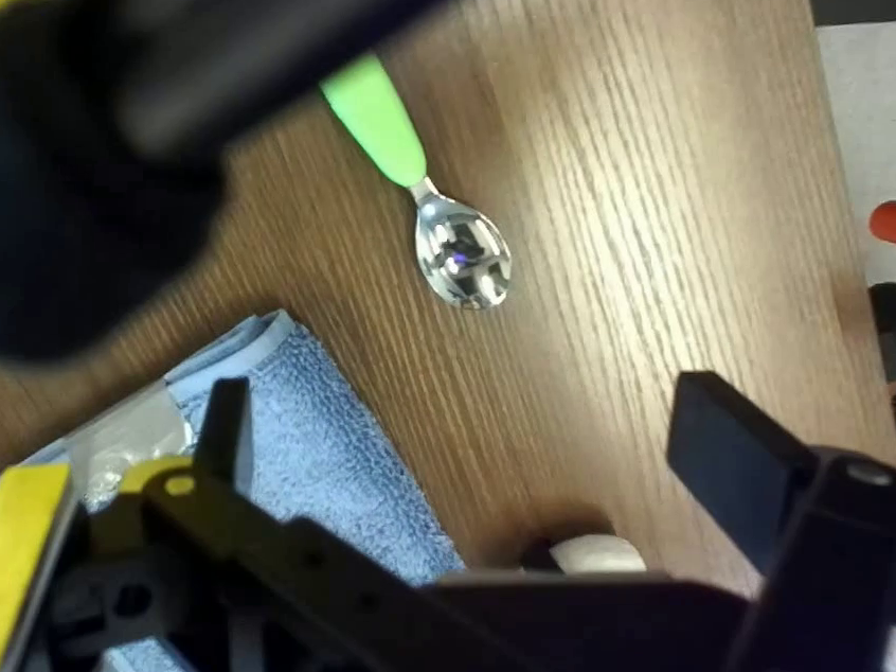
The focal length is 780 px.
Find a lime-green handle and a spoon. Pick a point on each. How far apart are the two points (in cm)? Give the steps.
Lime-green handle: pixel (359, 100), depth ~ 26.5 cm
Spoon: pixel (463, 253), depth ~ 26.9 cm
Difference across the image ~ 6.3 cm
Depth difference = 26.9 - 26.5 = 0.4 cm
Straight-line distance = sqrt(difference across the image**2 + depth difference**2) = sqrt(6.3**2 + 0.4**2) = 6.3 cm
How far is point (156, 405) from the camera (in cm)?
27.8
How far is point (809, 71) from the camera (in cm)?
26.9
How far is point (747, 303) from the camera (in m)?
0.294
